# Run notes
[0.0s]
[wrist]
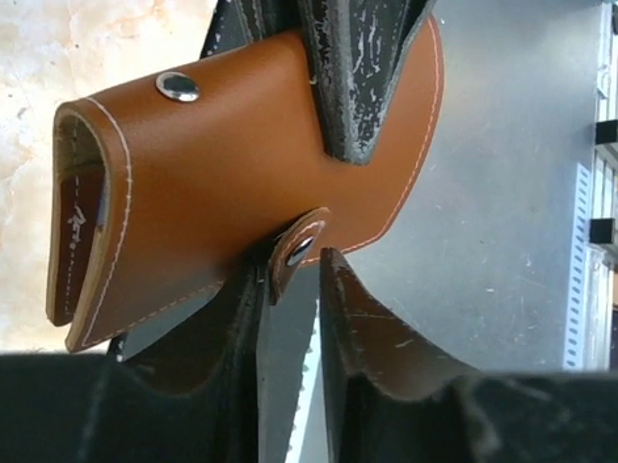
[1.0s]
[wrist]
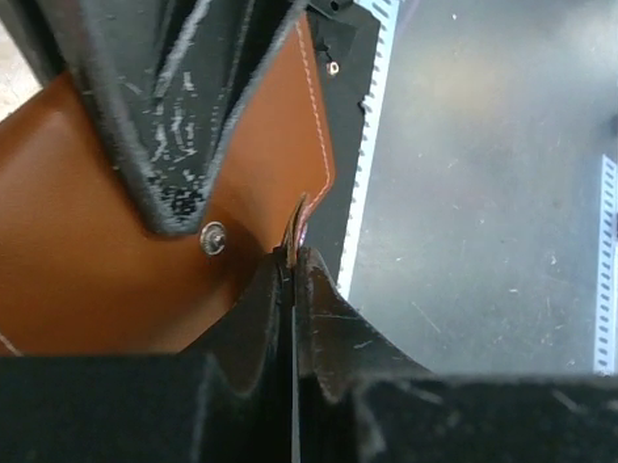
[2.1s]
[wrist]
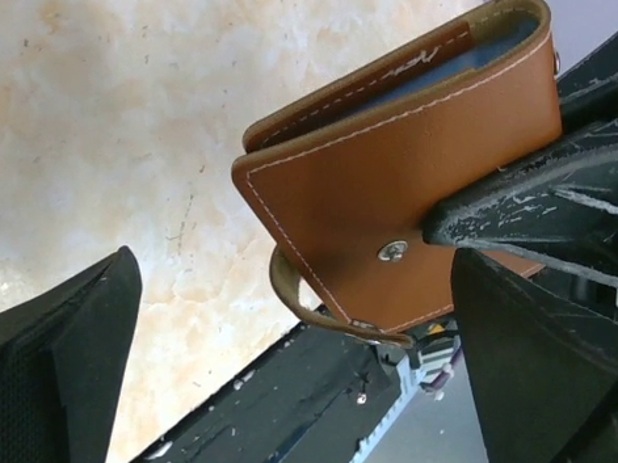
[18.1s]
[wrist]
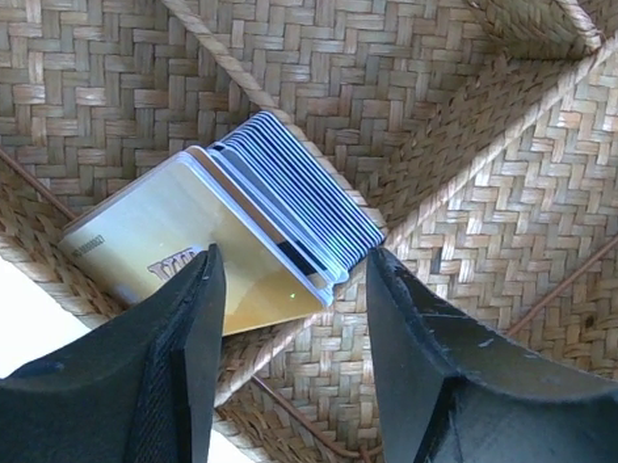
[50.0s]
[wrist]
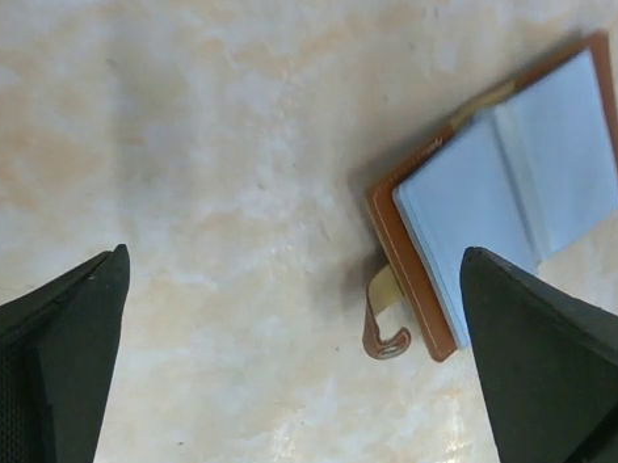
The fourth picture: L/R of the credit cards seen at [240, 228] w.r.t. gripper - Left.
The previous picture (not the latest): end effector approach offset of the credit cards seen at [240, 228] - 9 mm.
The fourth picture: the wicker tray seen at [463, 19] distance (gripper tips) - 129 mm.
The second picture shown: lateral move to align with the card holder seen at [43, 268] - Left: 49 mm.
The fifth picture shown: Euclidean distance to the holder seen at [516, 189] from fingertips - 177 mm.
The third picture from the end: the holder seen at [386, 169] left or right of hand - Right.
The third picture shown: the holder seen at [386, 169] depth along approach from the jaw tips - 8 mm.
